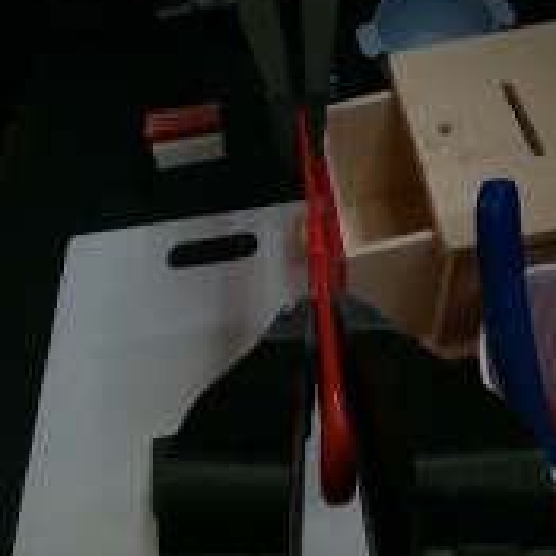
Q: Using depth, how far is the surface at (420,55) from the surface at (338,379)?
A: The straight-line distance between the surface at (420,55) and the surface at (338,379) is 331 millimetres.
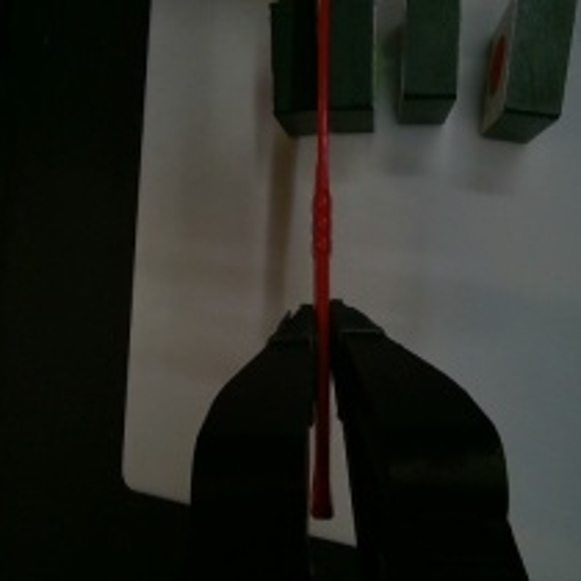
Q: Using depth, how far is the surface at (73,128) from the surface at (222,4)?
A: The straight-line distance between the surface at (73,128) and the surface at (222,4) is 98 millimetres.
